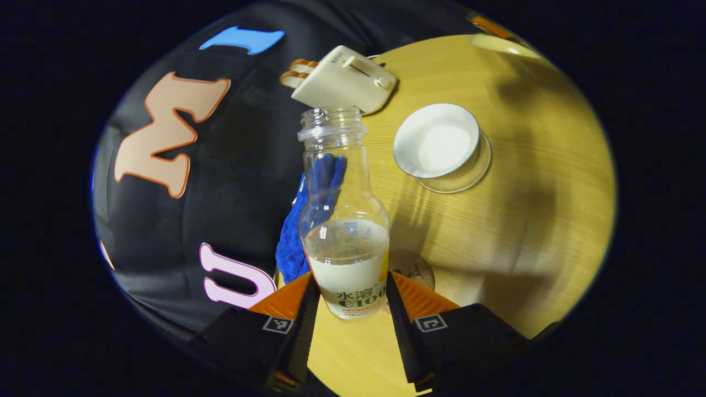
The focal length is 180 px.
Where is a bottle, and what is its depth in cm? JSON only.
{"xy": [344, 221], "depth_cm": 9.0}
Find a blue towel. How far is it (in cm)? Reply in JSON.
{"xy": [327, 171], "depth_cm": 8.7}
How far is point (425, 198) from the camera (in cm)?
18.8
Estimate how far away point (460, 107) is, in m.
0.119
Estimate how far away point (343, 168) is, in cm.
8.8
